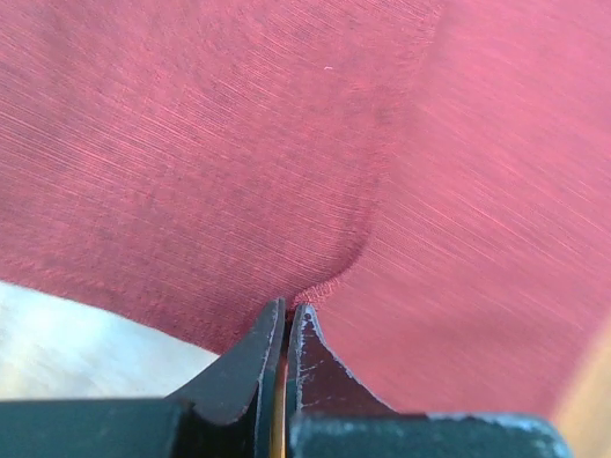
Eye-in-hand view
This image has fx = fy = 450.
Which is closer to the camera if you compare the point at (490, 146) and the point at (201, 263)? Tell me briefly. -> The point at (201, 263), by the look of it.
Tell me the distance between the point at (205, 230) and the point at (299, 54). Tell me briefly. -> approx 3.0 inches
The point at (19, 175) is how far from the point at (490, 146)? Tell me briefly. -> 7.8 inches
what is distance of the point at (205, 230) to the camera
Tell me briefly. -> Depth: 6.7 inches.
